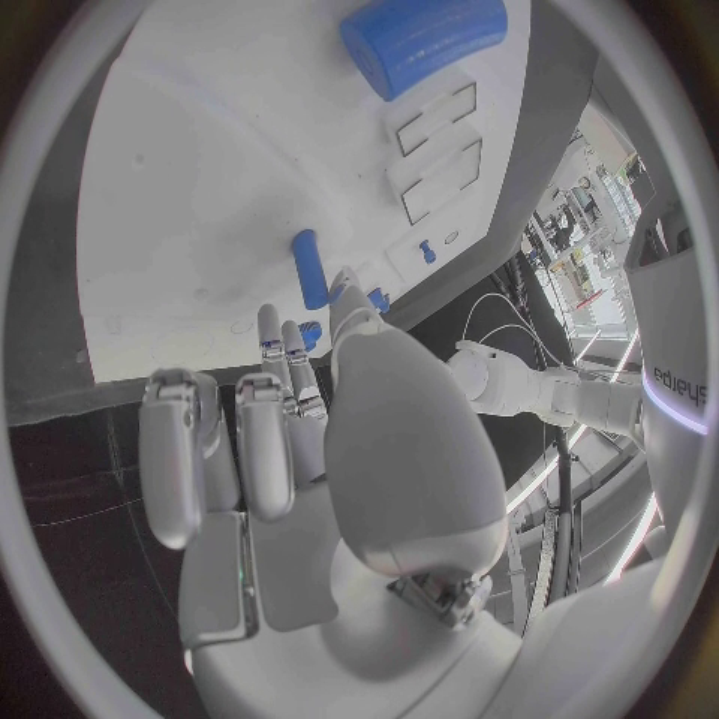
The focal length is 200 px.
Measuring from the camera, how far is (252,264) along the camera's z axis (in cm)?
12.7

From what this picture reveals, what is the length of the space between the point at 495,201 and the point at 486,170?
8.7 cm

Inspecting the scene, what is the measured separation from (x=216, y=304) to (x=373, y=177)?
0.462 feet

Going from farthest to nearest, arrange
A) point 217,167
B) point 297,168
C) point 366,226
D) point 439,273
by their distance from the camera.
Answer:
point 439,273, point 366,226, point 297,168, point 217,167

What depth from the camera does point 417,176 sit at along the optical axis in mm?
108

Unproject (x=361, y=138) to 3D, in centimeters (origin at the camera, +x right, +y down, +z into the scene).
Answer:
(0.5, -9.8, 8.7)

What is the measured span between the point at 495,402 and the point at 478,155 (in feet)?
1.155

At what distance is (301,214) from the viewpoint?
0.375ft

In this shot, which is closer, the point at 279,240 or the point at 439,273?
the point at 279,240

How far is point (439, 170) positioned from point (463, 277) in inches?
17.43

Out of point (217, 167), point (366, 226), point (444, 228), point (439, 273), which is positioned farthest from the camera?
point (439, 273)

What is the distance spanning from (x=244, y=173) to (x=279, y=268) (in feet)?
0.244

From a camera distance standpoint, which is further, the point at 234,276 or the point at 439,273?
the point at 439,273

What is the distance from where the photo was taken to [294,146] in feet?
0.248

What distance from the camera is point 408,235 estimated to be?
0.189 m

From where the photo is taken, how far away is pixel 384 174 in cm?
11.6

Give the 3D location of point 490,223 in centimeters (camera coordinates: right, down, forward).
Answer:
(22.5, -17.8, 25.8)

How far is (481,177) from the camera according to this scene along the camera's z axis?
0.487ft

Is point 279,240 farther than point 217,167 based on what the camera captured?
Yes

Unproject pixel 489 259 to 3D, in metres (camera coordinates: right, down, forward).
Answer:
(0.360, -0.210, 0.440)

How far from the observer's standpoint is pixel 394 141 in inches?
3.74

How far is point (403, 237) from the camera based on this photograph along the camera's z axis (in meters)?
0.189

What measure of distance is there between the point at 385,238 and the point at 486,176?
125mm
